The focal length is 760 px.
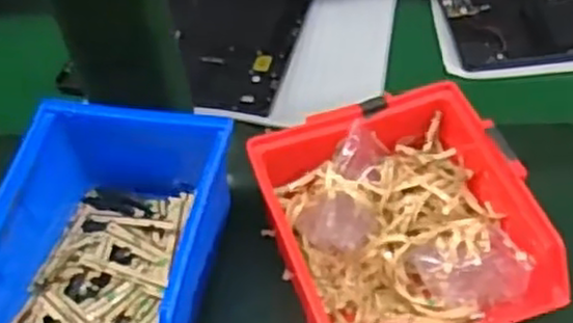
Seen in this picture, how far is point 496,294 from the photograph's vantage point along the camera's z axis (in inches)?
15.46

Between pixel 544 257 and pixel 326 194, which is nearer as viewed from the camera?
pixel 544 257

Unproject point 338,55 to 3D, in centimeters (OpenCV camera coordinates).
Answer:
(3.7, -7.5, 53.9)

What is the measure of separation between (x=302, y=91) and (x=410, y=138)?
11.2 centimetres

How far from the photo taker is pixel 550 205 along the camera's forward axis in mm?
436

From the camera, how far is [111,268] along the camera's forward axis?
1.330 feet

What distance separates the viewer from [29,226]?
1.294 feet

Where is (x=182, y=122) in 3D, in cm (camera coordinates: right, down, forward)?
(-5.5, -2.1, 40.3)

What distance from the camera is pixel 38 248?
0.40 meters

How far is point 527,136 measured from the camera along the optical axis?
46.7 centimetres

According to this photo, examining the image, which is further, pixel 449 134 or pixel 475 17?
pixel 475 17

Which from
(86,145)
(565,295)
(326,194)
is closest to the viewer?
(565,295)

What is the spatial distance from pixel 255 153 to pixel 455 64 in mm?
197

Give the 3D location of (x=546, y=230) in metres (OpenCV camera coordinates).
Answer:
(0.123, 0.032, 0.354)

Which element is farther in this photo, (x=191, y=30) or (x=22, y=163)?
(x=191, y=30)

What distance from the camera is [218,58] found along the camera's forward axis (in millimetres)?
548

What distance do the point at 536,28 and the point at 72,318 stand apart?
0.37 m

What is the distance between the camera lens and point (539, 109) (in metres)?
0.48

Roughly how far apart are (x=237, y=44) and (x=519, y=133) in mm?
212

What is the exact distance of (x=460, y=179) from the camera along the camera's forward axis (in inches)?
16.26

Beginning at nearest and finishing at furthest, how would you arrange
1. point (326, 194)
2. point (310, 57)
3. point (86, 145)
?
point (326, 194) < point (86, 145) < point (310, 57)

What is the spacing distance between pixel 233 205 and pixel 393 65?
0.17 meters
